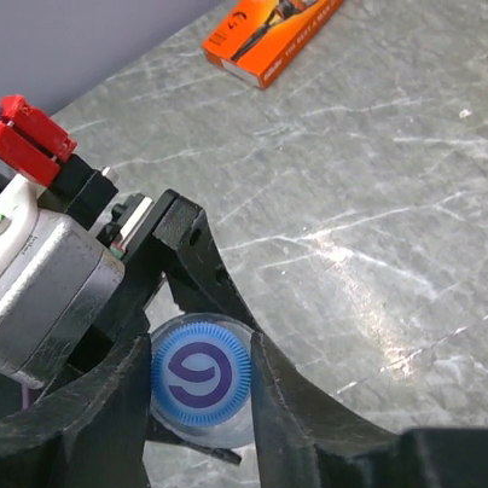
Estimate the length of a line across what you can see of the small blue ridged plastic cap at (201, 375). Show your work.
True size ≈ 3.2 cm
Edges: (201, 323), (201, 427)
Size in the image = 427 - 323 = 104 px
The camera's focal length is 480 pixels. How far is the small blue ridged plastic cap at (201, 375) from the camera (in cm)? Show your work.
Depth = focal length × true size / size in the image = 480 × 3.2 / 104 = 14.8 cm
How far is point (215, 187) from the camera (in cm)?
52.8
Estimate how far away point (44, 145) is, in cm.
11.9
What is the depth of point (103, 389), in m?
0.097
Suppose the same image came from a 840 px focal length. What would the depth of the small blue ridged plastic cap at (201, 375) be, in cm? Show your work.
Depth = focal length × true size / size in the image = 840 × 3.2 / 104 = 25.8 cm
